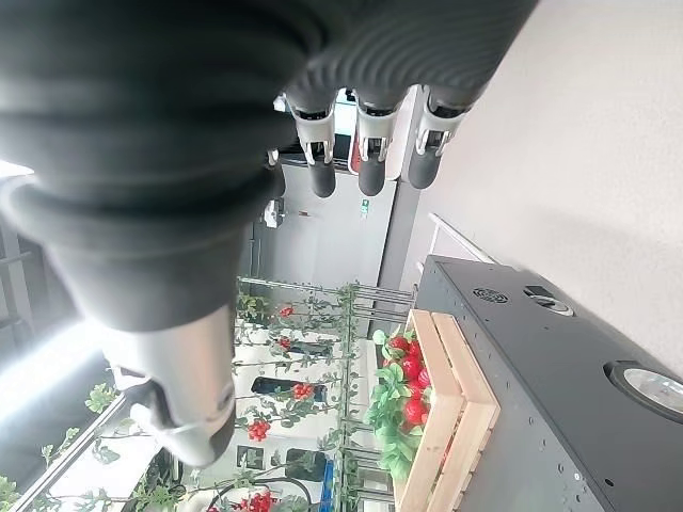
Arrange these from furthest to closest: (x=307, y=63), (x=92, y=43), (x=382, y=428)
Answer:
(x=382, y=428), (x=307, y=63), (x=92, y=43)

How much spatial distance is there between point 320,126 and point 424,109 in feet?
0.148

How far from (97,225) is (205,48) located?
0.029 metres

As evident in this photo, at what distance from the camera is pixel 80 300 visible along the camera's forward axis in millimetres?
58

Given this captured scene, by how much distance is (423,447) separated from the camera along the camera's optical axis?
745 mm

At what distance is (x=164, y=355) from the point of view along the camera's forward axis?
60mm

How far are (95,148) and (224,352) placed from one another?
4.2 cm

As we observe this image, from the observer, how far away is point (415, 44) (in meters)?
0.076

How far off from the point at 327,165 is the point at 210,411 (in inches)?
5.57

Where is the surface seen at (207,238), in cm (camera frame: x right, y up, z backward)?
(-1.9, 0.6, -5.5)

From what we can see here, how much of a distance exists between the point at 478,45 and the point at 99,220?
0.087 metres

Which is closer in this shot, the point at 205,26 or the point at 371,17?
the point at 205,26

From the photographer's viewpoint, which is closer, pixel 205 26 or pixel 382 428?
pixel 205 26

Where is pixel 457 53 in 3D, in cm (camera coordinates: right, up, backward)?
(3.1, 5.1, -7.9)

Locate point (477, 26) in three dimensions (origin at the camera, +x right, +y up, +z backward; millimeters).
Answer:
(34, 55, -75)

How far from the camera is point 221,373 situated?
0.227ft

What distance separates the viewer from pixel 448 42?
0.076 m

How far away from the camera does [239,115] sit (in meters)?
0.053

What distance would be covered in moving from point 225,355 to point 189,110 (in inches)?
1.79

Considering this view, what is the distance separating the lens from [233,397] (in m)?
0.076

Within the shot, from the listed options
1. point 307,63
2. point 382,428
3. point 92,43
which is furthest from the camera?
point 382,428

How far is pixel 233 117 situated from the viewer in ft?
0.173
